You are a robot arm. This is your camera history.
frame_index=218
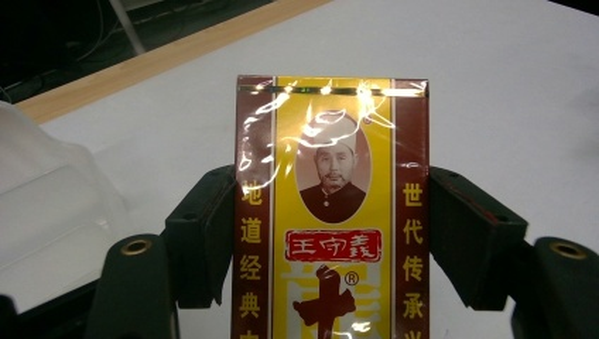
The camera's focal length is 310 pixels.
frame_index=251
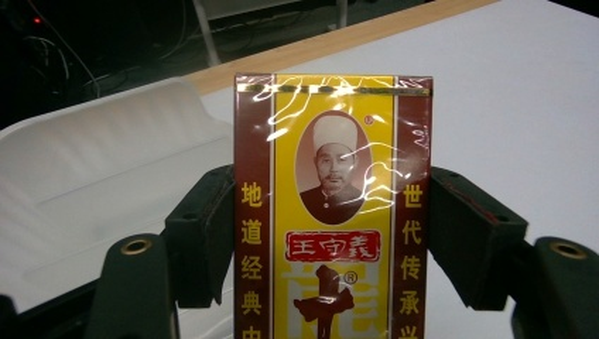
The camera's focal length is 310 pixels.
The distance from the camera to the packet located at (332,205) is 9 centimetres.
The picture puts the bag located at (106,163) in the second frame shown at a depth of 22 centimetres.
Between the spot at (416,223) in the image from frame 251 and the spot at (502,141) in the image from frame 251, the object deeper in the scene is the spot at (502,141) in the image from frame 251.
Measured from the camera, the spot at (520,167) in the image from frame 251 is 26 centimetres away.
